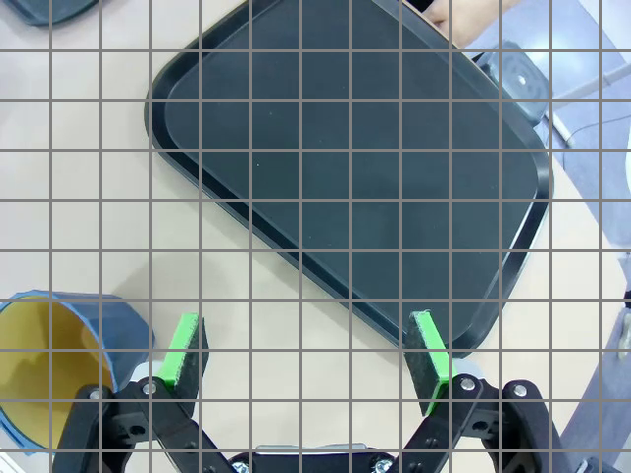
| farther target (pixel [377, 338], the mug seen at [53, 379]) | Pixel [377, 338] |
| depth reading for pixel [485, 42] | 55.5 inches |
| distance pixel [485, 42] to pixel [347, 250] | 67.7 inches |
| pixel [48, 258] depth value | 8.6 inches |
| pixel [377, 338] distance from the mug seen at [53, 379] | 9.3 inches |
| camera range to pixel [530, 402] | 3.2 inches |
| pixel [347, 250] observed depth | 10.7 inches |
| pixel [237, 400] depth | 9.7 inches |
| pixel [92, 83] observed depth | 9.2 inches |
